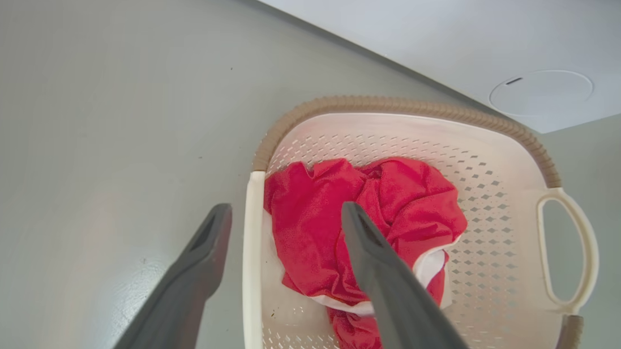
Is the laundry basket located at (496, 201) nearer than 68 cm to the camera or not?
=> Yes.
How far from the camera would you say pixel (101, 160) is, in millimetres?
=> 262 mm.
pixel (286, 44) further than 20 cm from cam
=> Yes.
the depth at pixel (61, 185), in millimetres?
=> 246 mm.
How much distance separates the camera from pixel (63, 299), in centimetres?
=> 23.6 cm.
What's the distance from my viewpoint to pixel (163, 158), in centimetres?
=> 28.2 cm.
